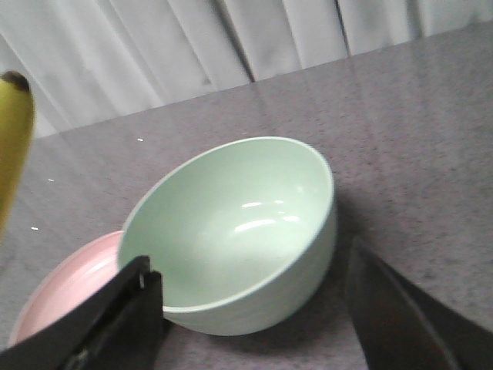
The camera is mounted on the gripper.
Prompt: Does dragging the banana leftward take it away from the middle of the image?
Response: yes

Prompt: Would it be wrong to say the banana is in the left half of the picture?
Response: no

